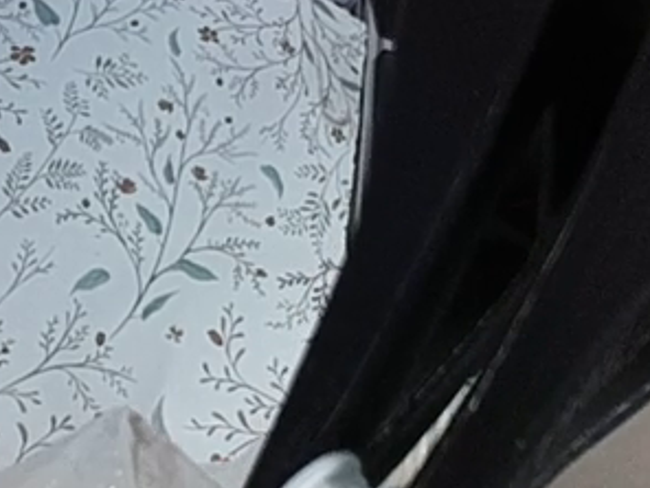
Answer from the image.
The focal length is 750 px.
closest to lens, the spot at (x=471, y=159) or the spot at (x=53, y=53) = the spot at (x=471, y=159)
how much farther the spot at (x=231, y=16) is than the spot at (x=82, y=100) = 138 mm
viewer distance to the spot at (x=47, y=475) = 327 mm
